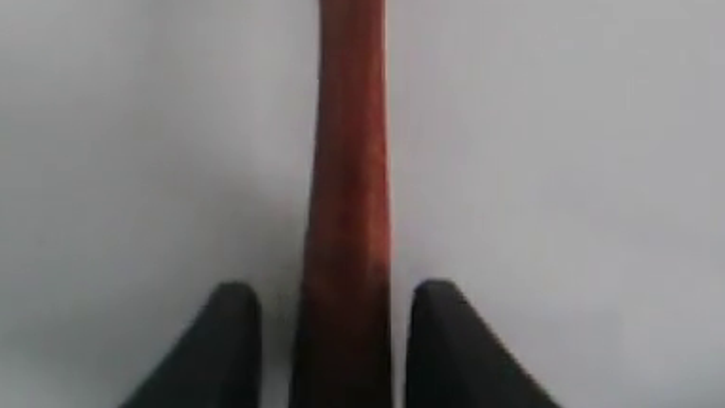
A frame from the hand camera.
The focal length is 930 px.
Q: Would turning the camera left reduce the error in centring the white tray at [27, 2]?
A: yes
Q: If the image were rotated by two quarter turns, would the white tray at [27, 2] sit on the left or right?
A: right
